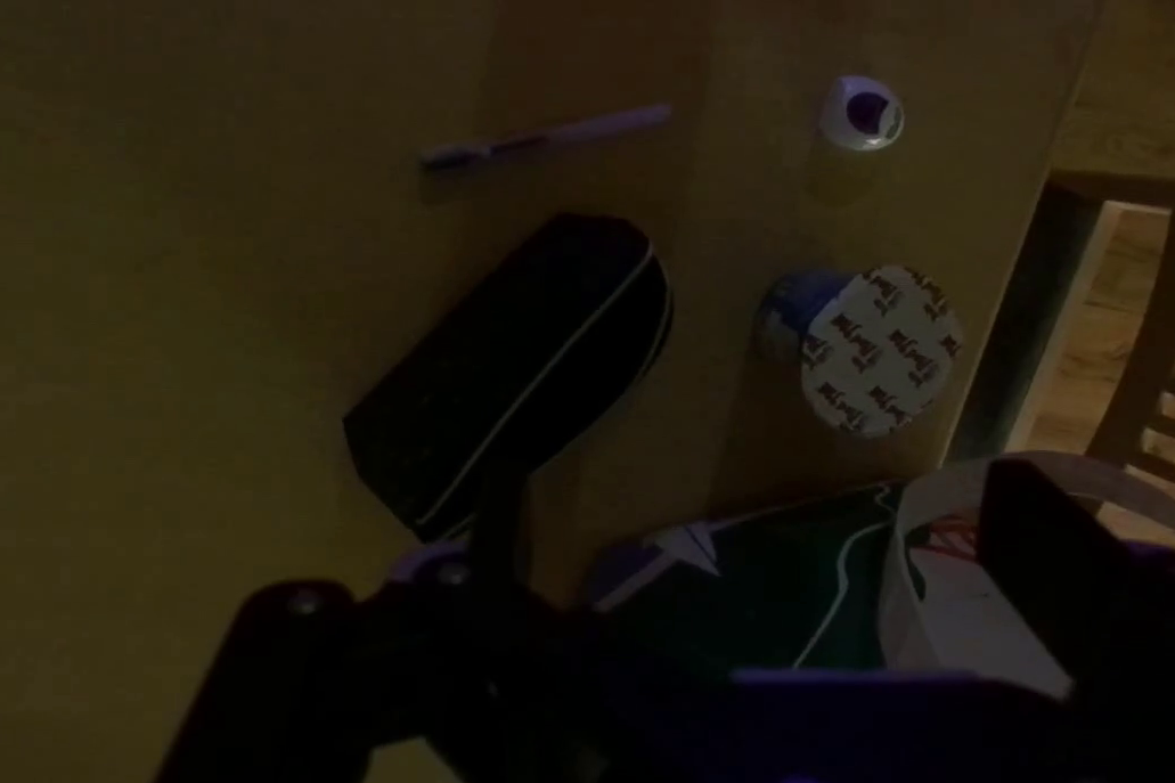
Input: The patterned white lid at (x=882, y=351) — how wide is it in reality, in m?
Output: 0.094 m.
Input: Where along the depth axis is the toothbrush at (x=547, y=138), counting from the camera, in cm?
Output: 45.8 cm.
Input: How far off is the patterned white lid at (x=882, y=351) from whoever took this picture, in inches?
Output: 18.1 in.
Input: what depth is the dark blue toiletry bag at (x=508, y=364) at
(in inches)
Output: 15.2 in.
